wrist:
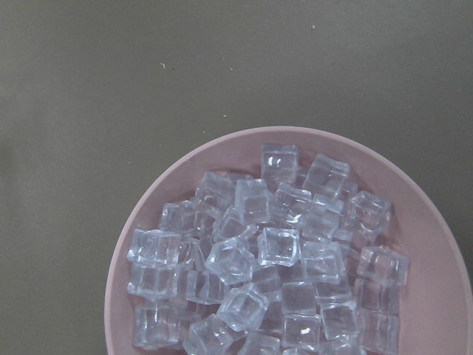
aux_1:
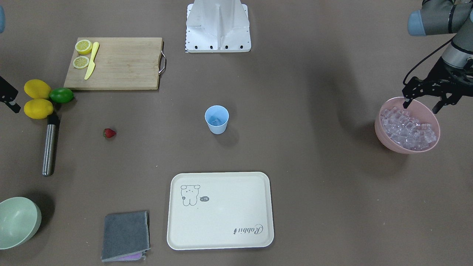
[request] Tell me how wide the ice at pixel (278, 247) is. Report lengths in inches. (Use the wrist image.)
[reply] around 1.1 inches
